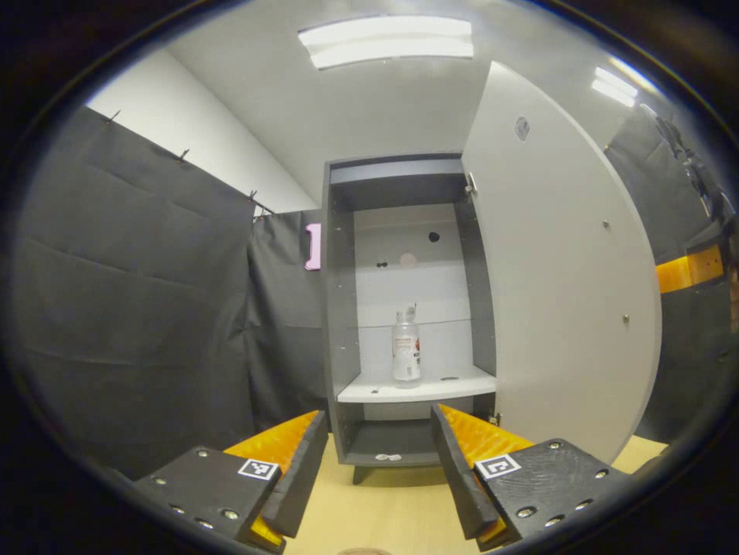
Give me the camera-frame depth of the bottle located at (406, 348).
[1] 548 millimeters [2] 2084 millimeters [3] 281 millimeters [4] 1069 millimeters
[1] 548 millimeters
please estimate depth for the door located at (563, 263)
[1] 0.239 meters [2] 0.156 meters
[1] 0.239 meters
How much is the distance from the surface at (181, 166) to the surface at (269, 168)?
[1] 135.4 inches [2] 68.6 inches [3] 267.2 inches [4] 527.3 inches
[2] 68.6 inches
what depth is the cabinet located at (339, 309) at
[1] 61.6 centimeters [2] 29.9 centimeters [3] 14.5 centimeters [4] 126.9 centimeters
[1] 61.6 centimeters
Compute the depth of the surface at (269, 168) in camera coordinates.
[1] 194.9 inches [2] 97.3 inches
[2] 97.3 inches
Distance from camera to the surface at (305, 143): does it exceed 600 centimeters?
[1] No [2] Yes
[1] No
